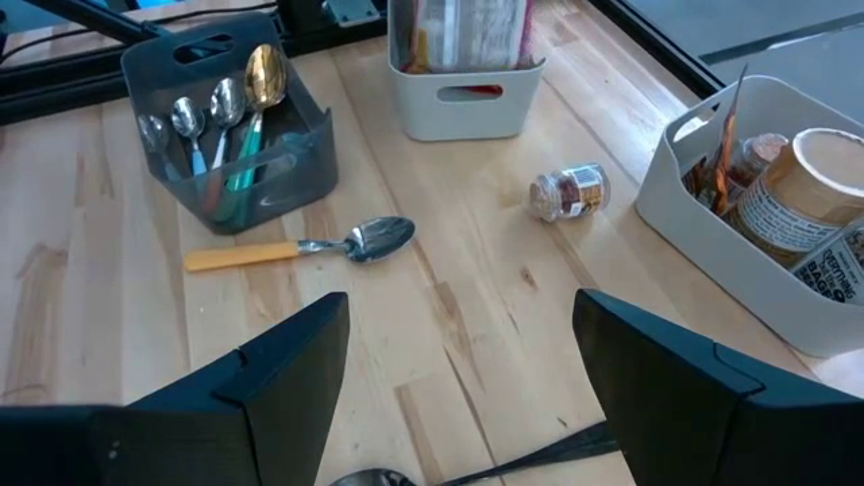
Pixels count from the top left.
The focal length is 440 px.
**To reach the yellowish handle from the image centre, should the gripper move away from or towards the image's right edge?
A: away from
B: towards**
A

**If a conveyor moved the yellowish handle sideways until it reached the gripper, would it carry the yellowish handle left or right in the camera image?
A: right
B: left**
A

